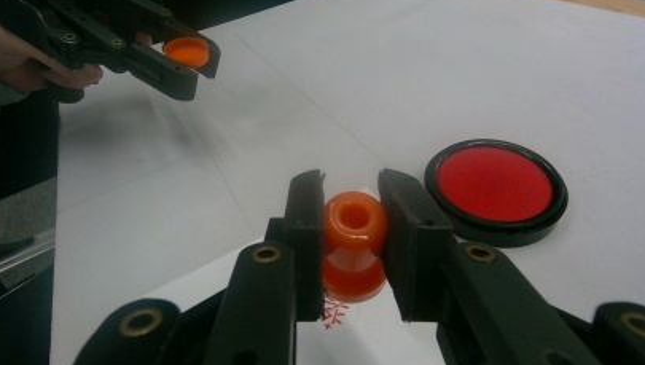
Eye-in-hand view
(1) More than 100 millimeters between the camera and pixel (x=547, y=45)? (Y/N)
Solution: Y
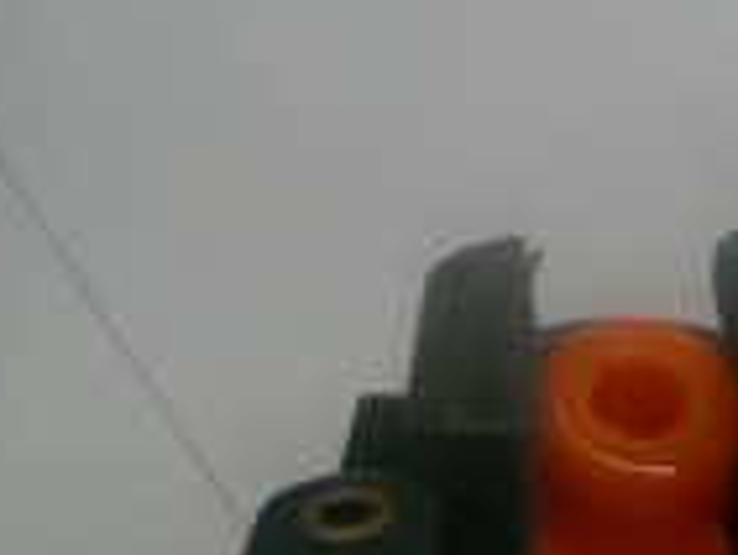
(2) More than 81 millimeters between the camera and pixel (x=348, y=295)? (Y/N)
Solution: Y
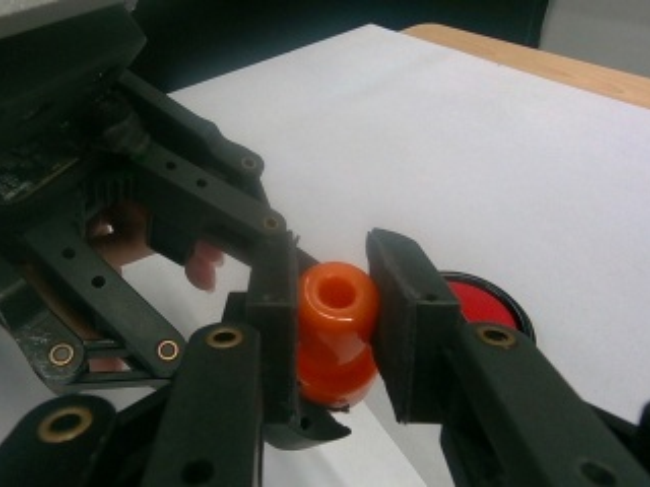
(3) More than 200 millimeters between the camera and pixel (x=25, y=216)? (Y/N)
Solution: N
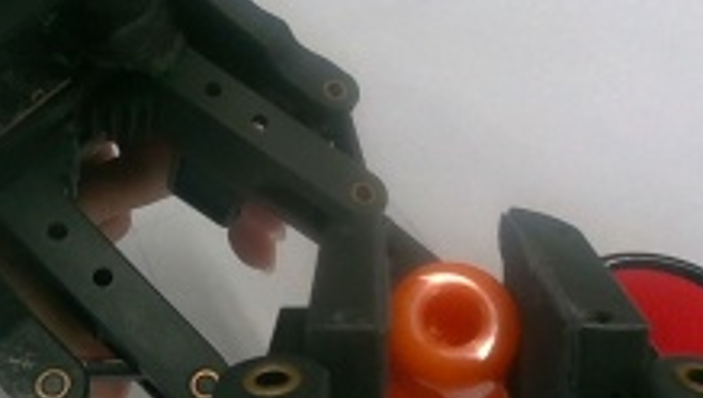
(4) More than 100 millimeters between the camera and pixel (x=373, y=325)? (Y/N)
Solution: N
